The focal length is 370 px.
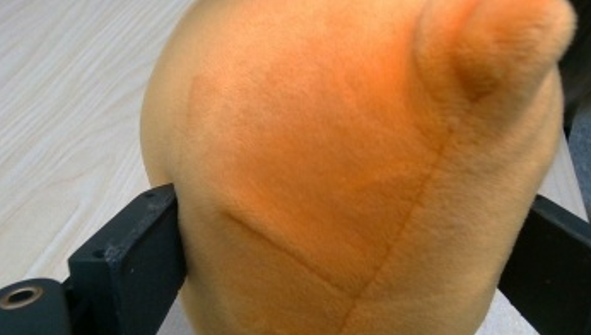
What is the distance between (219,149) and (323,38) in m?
0.027

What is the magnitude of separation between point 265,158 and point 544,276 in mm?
62

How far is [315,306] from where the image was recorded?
0.066m

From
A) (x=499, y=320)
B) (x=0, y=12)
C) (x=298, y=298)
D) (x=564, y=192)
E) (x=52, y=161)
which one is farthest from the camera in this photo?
(x=0, y=12)

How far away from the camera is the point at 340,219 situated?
0.061 meters

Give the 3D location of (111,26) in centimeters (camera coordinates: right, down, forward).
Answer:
(-14.4, -11.1, 29.4)

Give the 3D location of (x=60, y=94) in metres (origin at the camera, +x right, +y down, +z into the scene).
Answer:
(-0.149, -0.046, 0.237)

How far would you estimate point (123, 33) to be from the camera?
0.933ft

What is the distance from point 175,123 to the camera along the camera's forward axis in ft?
0.256

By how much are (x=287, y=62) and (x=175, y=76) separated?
0.096ft

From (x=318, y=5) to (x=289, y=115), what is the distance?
1.9cm

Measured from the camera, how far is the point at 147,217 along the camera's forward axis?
74mm

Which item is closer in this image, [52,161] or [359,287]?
[359,287]

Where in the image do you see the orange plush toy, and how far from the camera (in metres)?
[349,170], 0.059 metres

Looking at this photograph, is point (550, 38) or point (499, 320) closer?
point (550, 38)

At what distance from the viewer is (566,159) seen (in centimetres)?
17.8

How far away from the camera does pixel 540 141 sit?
5.7cm

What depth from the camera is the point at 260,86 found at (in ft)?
0.213
